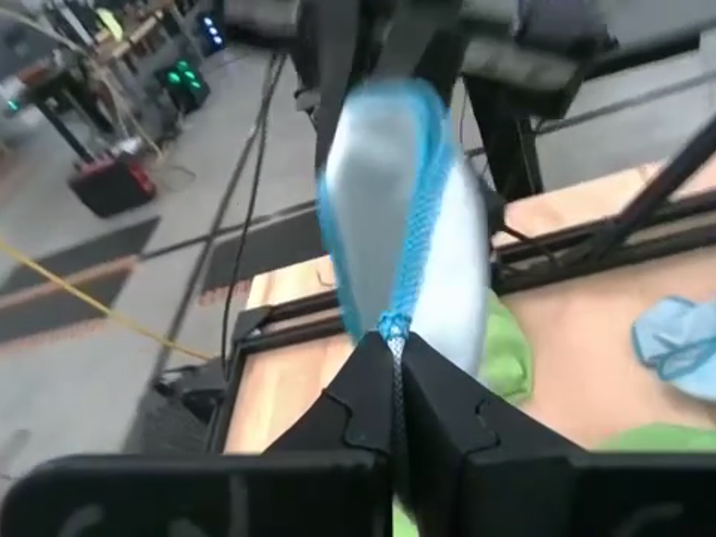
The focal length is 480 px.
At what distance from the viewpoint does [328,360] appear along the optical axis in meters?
0.660

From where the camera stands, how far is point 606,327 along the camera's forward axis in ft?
1.778

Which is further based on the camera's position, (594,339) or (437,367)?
(594,339)

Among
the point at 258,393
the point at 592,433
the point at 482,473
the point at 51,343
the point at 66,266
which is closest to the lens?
the point at 482,473

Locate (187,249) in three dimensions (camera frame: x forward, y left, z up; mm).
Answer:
(2795, 997, 109)

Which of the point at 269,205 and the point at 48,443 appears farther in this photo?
the point at 269,205

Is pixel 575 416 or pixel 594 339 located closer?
pixel 575 416

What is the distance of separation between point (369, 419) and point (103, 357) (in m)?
2.614

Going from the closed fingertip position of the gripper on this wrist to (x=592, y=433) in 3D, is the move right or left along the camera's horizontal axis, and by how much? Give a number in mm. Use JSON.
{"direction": "right", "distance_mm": 219}

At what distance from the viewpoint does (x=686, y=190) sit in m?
0.626

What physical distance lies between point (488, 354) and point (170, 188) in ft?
11.212

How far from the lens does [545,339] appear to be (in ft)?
1.836

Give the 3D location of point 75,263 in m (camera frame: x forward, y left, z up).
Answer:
(3.206, 1.911, 0.036)

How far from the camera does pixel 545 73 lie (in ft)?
0.697

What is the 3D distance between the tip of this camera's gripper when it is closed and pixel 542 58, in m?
0.164

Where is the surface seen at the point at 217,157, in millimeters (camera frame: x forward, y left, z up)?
(3573, 1050, 827)

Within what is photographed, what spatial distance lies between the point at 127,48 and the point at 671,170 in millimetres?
4080

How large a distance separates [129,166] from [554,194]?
10.687 feet

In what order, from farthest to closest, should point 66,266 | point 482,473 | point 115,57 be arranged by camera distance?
1. point 115,57
2. point 66,266
3. point 482,473

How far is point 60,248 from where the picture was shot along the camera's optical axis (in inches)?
136.00

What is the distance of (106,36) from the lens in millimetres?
3636

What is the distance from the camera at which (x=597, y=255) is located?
1.930 ft

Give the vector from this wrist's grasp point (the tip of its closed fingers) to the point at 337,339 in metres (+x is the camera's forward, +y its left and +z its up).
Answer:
(0.572, 0.037, -0.080)

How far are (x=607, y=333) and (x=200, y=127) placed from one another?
4.207 metres

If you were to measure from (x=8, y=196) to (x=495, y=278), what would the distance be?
551.5 cm

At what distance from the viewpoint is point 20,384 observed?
7.945 feet

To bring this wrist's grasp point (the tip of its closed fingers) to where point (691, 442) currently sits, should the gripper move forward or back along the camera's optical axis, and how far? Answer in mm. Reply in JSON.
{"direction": "forward", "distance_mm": 315}
